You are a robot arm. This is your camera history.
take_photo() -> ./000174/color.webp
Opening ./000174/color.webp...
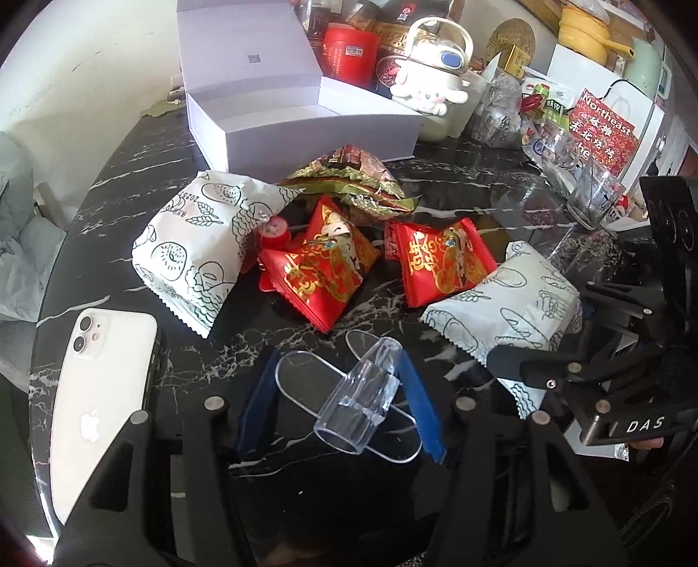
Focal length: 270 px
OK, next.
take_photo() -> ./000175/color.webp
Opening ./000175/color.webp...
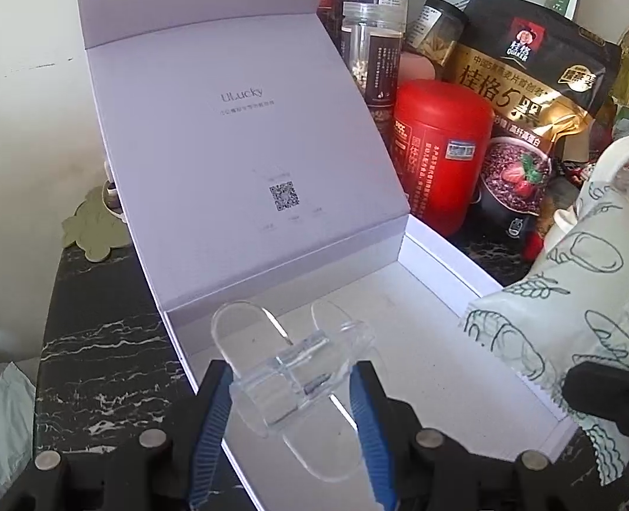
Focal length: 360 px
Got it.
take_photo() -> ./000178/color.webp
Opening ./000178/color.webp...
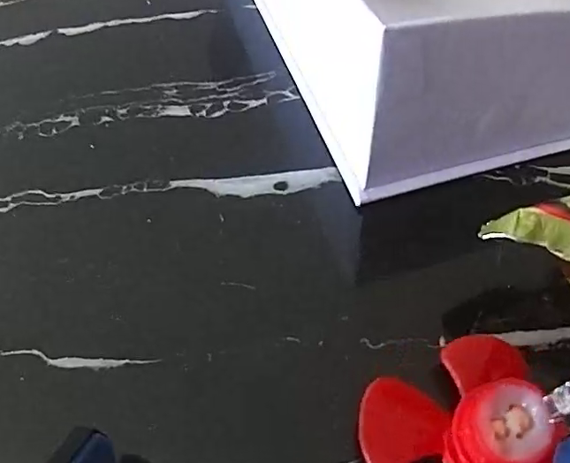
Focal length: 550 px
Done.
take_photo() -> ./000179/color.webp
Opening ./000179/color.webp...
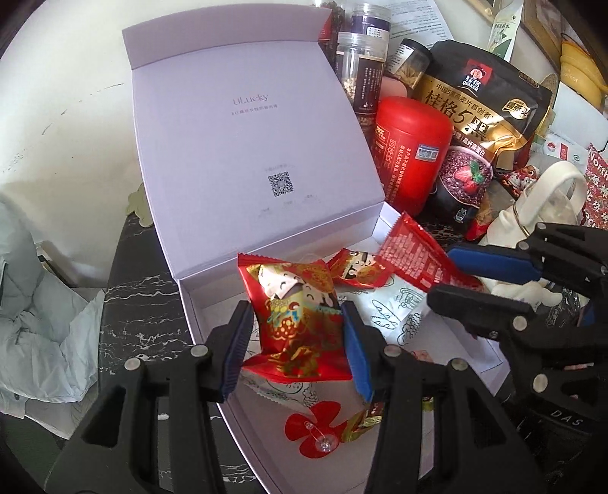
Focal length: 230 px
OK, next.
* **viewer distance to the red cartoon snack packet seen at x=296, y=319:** 0.097 meters
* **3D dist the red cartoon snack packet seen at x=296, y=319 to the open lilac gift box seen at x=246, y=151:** 0.151 meters
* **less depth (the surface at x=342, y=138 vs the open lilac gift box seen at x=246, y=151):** the open lilac gift box seen at x=246, y=151
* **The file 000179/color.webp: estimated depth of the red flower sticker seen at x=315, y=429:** 0.124 meters
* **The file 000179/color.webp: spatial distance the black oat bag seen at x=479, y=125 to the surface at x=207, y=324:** 0.402 meters
